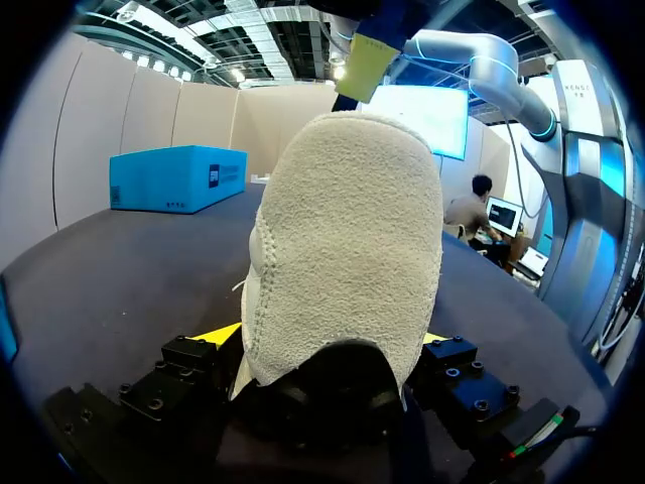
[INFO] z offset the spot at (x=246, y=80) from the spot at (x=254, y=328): 143.7 inches
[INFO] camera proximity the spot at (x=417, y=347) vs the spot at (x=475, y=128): The spot at (x=417, y=347)
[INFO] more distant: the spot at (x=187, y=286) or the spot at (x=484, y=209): The spot at (x=484, y=209)
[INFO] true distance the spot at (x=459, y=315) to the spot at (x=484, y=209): 77.4 inches
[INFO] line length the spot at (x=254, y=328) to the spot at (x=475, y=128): 107.9 inches
